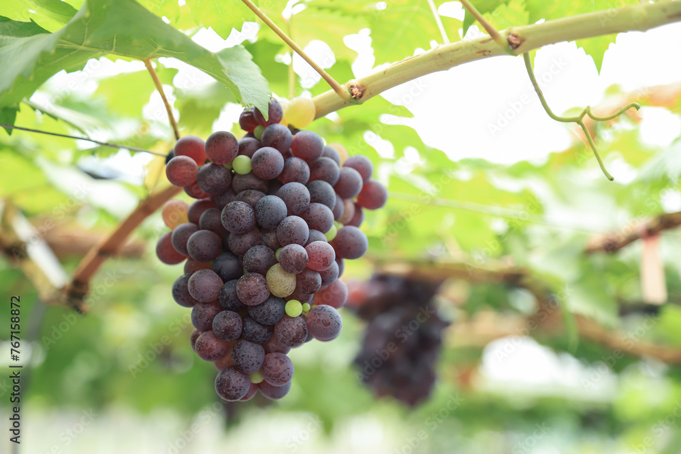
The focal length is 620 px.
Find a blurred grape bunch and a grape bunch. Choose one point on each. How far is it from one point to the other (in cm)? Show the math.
Blurred grape bunch: at (398, 335), depth ≈ 78.5 cm
Grape bunch: at (263, 244), depth ≈ 34.7 cm
Difference in the image plane ≈ 17.5 cm
Depth difference = 78.5 − 34.7 = 43.8 cm
Straight-line distance = √(difference in the image plane² + depth difference²) = √(17.5² + 43.8²) = 47.2 cm
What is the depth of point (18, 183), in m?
0.624
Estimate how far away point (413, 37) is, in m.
0.460
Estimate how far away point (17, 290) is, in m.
0.932
